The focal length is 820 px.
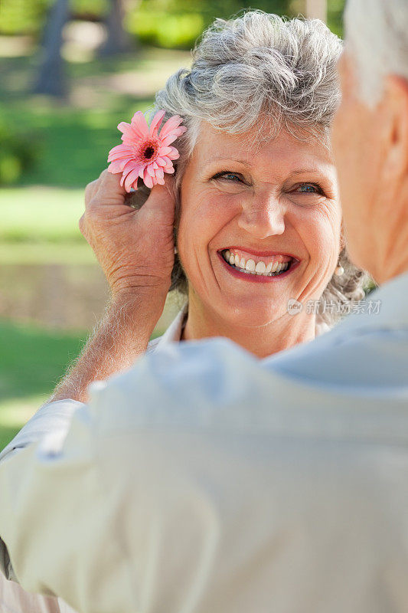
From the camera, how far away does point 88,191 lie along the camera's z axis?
9.42 feet

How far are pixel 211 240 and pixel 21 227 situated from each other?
1250 centimetres

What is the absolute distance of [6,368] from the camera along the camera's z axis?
7.87m

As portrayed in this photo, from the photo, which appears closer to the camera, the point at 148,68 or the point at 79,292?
the point at 79,292

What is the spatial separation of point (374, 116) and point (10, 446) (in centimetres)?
105

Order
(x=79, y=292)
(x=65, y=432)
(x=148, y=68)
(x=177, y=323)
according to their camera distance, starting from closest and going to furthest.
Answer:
1. (x=65, y=432)
2. (x=177, y=323)
3. (x=79, y=292)
4. (x=148, y=68)

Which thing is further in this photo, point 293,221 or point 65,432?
point 293,221

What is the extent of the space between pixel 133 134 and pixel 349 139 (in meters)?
1.47

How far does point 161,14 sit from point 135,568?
3345 centimetres

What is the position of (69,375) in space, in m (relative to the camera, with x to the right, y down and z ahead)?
(-0.38, 0.19, 2.30)

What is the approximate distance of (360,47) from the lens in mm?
1395

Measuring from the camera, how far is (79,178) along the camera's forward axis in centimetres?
2036

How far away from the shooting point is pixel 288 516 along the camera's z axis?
3.96 feet

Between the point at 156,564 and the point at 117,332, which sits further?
the point at 117,332

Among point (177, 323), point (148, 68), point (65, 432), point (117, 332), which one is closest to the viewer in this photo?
point (65, 432)

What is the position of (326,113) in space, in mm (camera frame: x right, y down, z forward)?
(400, -629, 2678)

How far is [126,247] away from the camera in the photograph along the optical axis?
272cm

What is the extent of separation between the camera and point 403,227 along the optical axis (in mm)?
1438

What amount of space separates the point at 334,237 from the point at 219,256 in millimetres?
398

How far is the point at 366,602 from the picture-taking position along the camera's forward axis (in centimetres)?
125

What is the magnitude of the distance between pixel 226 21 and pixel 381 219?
1.76 m

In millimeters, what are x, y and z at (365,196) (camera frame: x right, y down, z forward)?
(286, -194, 1451)

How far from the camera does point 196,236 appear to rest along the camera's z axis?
9.07ft
